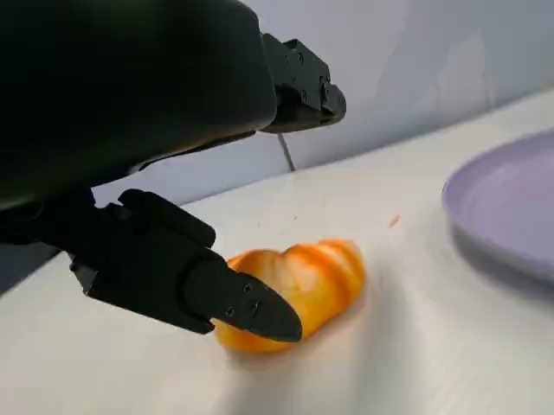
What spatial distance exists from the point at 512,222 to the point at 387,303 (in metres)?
0.10

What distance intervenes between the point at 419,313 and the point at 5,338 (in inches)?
15.81

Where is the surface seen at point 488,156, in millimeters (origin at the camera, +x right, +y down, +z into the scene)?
(169, -43, 276)

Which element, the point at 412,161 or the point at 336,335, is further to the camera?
the point at 412,161

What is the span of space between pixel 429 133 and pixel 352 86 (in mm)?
134

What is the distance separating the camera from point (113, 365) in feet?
0.79

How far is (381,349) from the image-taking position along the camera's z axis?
0.17 m

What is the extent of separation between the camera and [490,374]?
0.467 feet

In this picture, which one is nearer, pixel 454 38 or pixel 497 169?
pixel 497 169

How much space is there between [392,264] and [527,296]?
8.1 centimetres

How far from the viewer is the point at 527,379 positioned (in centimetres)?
13.6

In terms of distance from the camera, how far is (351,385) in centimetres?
16.1

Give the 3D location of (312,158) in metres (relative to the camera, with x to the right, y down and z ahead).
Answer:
(0.048, -0.080, 0.539)

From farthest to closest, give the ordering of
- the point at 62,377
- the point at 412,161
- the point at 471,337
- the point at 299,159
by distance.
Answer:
1. the point at 299,159
2. the point at 412,161
3. the point at 62,377
4. the point at 471,337

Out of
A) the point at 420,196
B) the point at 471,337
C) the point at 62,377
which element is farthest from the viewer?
the point at 420,196

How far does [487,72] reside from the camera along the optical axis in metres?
0.46

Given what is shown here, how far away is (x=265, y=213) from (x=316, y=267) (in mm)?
234

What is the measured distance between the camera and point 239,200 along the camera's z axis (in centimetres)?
52.2

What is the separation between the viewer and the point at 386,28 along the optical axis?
17.49 inches

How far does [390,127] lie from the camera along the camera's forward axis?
1.647 ft

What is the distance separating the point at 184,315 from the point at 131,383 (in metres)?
0.16

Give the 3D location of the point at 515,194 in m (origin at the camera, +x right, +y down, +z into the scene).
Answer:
(0.175, -0.011, 0.252)

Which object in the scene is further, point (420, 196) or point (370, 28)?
point (370, 28)
